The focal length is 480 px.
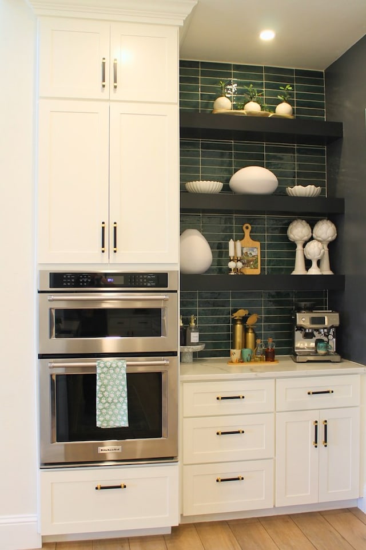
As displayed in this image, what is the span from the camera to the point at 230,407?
2.66m

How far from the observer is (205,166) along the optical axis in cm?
314

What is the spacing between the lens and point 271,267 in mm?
3209

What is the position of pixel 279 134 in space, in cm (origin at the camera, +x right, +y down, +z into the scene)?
(60, -87, 301)

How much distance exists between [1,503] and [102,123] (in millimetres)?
2032

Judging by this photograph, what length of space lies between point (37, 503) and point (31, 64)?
2.29 meters

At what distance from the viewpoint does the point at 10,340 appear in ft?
8.23

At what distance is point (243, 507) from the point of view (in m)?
2.66

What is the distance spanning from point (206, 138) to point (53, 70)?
1.05m

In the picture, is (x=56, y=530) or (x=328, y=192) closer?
(x=56, y=530)

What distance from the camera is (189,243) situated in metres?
2.86

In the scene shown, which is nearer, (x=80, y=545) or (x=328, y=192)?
(x=80, y=545)

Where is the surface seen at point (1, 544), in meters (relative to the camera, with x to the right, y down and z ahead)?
(-0.93, 1.39, 2.48)

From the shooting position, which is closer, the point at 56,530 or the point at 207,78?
the point at 56,530

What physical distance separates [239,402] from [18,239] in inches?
58.2

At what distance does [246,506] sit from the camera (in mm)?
2662

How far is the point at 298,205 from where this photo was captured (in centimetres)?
296

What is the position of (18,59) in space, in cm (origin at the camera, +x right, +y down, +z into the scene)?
(-86, -112, 252)

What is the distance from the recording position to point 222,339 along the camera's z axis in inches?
123

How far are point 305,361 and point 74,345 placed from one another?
4.63 feet

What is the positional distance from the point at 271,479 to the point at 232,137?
2.07m
